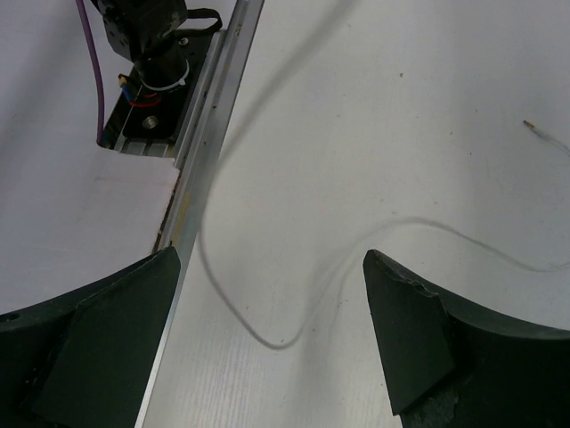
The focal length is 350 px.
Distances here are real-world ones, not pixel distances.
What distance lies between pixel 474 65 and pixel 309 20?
237mm

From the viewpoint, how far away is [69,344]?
2.95 inches

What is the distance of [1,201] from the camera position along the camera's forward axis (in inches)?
16.34

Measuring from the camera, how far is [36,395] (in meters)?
0.066

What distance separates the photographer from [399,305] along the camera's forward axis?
4.18 inches

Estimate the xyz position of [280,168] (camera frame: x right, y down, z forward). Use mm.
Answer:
(-6, -57, 399)

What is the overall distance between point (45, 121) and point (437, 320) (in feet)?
1.813

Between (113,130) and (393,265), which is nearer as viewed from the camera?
(393,265)

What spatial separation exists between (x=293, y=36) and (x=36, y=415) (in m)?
0.528

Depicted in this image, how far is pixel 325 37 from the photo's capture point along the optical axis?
49.2 centimetres

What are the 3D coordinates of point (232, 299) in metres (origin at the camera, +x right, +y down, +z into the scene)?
(-0.051, 0.077, 0.338)

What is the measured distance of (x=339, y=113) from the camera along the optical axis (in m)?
0.427

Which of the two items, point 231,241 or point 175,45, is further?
point 175,45

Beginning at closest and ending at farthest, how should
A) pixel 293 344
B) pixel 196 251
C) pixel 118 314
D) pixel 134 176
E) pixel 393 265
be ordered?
1. pixel 118 314
2. pixel 393 265
3. pixel 293 344
4. pixel 196 251
5. pixel 134 176

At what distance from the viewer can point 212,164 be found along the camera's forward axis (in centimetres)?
41.3

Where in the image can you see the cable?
[277, 346]

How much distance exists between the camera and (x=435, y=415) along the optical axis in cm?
8.2

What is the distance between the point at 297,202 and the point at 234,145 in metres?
0.111
